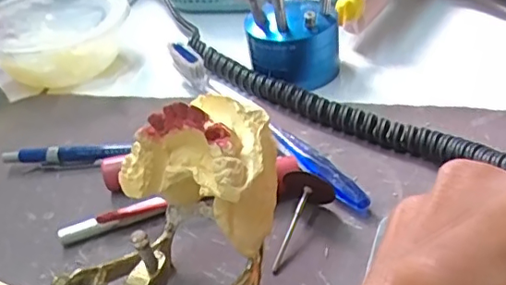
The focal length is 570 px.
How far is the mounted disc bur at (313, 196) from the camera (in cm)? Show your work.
Edge pixels: (334, 192), (272, 273)
True span ≈ 4.7 cm
Apparent span = √((334 - 272)² + (273 - 192)²) = 102 px
Depth = focal length × true span / apparent span = 570 × 4.7 / 102 = 26.3 cm
